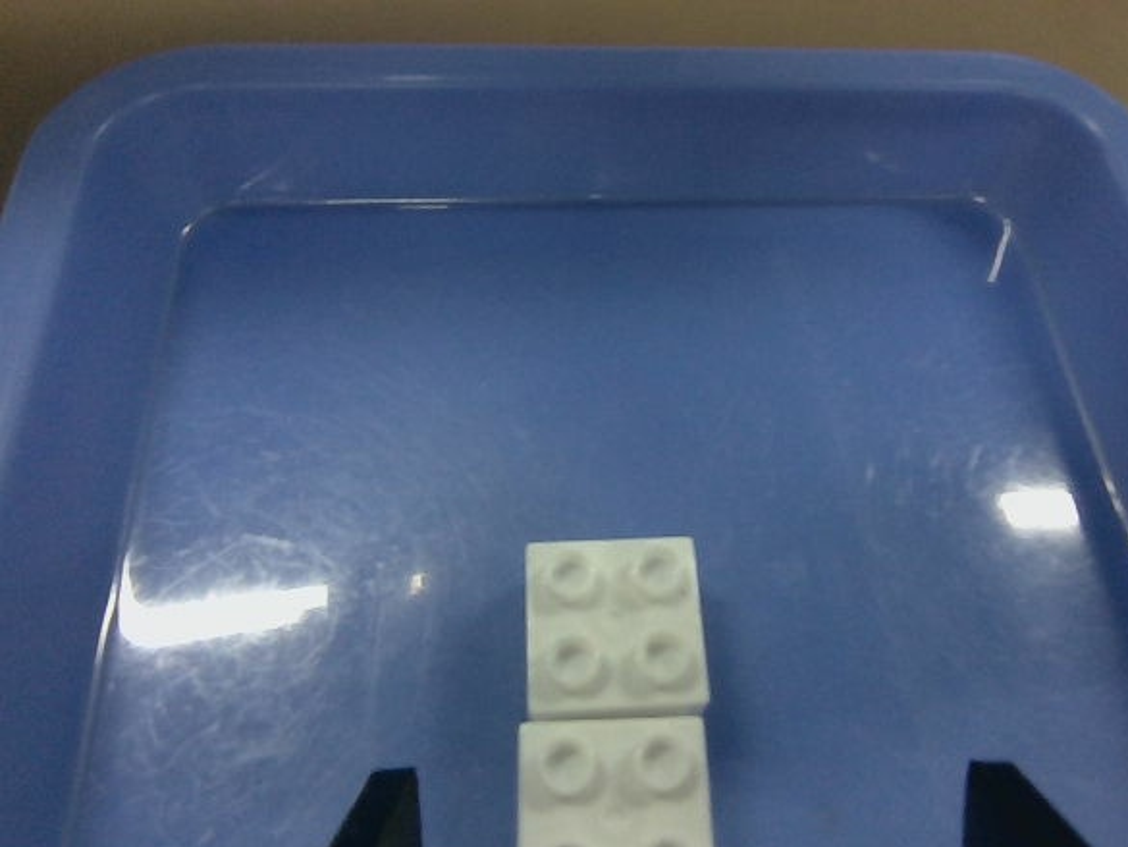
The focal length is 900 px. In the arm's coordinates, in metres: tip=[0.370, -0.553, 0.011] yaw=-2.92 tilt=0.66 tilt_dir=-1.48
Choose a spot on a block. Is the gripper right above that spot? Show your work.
Block: pixel (614, 792)
Where the gripper would land: (686, 786)
Offset right in the image ~ -0.014 m
Offset up in the image ~ -0.003 m
Image right, in the arm's axes = (cos(yaw), sin(yaw)) = (cos(-2.92), sin(-2.92)) = (-0.976, -0.220)
Image up, in the arm's axes = (-sin(yaw), cos(yaw)) = (0.220, -0.976)
Move = offset right * image right + offset up * image up = -0.014 * (-0.976, -0.220) + (-0.003) * (0.220, -0.976) = (0.013, 0.006) m
Goal = tip + move = (0.370, -0.553) + (0.013, 0.006) = (0.383, -0.547) m
Length of the move = sqrt(0.013**2 + 0.006**2) = 0.014 m
Lined up (within 0.02 m)? 0.014 < 0.02, so yes
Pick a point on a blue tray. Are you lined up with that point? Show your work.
Blue tray: pixel (371, 319)
Where the gripper would land: (686, 786)
Offset right in the image ~ -0.070 m
Offset up in the image ~ 0.109 m
Image right, in the arm's axes = (cos(yaw), sin(yaw)) = (cos(-2.92), sin(-2.92)) = (-0.976, -0.220)
Image up, in the arm's axes = (-sin(yaw), cos(yaw)) = (0.220, -0.976)
Move = offset right * image right + offset up * image up = -0.070 * (-0.976, -0.220) + 0.109 * (0.220, -0.976) = (0.092, -0.091) m
Goal = tip + move = (0.370, -0.553) + (0.092, -0.091) = (0.462, -0.644) m
Length of the move = sqrt(0.092**2 + (-0.091)**2) = 0.129 m
Lined up (within 0.02 m)? 0.129 >= 0.02, so no
